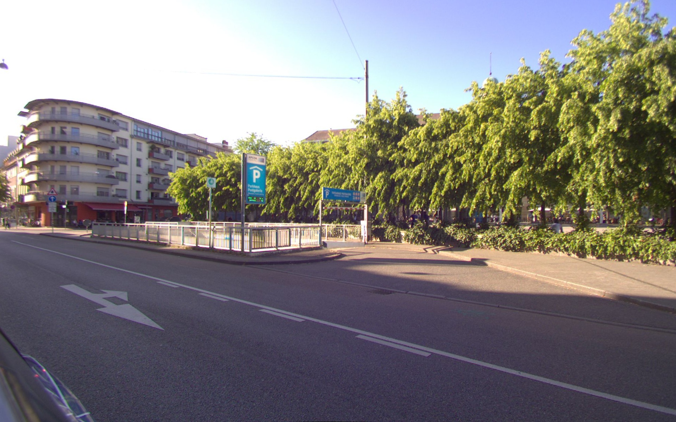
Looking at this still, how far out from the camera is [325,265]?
11.7 meters

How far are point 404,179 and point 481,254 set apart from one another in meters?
6.20

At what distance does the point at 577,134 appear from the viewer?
35.5 feet

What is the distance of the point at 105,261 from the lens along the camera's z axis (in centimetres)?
1263

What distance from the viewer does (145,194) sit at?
63798 mm

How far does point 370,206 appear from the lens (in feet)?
68.5

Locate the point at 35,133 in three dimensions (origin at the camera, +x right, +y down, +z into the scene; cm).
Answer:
(-4750, -1180, 5612)

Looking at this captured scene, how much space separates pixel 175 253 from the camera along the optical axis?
15.3 metres

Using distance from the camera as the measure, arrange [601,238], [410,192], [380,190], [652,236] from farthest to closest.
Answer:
[380,190] > [410,192] > [601,238] > [652,236]

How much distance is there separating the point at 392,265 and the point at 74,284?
8712 millimetres

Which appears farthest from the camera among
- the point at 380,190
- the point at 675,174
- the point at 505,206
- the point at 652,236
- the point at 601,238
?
the point at 380,190

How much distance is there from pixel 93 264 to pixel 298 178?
16404mm

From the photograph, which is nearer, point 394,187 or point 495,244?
point 495,244

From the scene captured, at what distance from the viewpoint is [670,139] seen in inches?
398

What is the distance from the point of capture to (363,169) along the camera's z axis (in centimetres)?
2001

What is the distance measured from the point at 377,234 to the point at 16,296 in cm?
1680

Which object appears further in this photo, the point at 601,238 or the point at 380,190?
the point at 380,190

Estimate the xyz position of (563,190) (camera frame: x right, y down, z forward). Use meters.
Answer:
(8.80, -0.71, 13.39)

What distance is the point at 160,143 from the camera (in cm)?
6735

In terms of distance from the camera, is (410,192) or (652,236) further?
(410,192)

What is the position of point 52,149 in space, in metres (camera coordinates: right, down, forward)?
(-41.58, -8.71, 52.12)

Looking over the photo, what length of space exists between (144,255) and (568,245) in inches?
661

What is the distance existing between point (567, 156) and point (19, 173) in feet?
281
